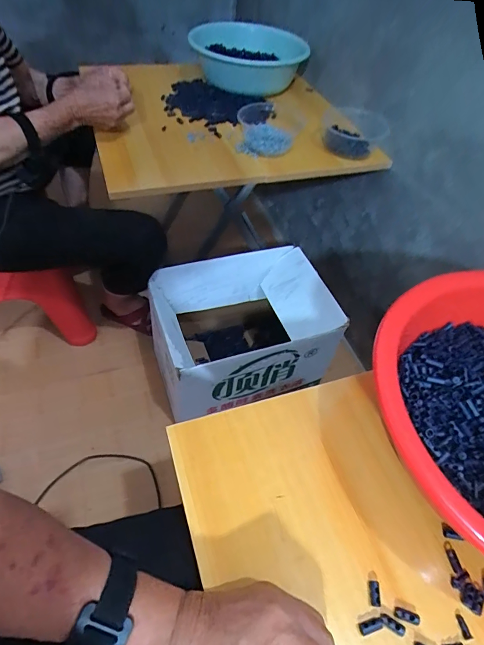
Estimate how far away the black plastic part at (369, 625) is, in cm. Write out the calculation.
Endpoints: (359, 630), (383, 621)
Actual size ~ 2.2 cm
Size in pixels = sqrt((383 - 359)**2 + (630 - 621)**2) = 26 px
Focal length ~ 380 px
Distance from the camera = focal length * actual size / size in pixels = 380 * 2.2 / 26 = 32.2 cm
